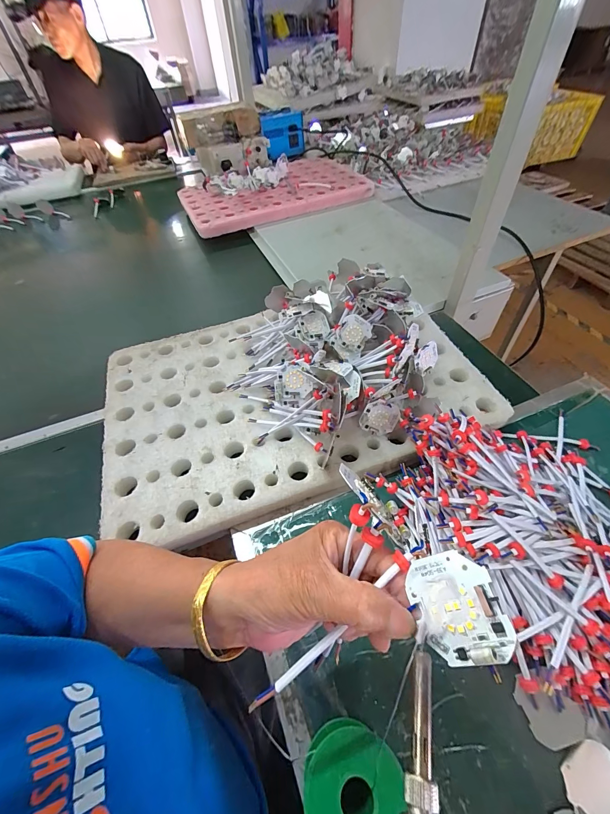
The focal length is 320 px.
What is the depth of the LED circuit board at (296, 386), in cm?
42.5
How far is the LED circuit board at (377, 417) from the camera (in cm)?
43.0
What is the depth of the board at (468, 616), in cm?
16.1
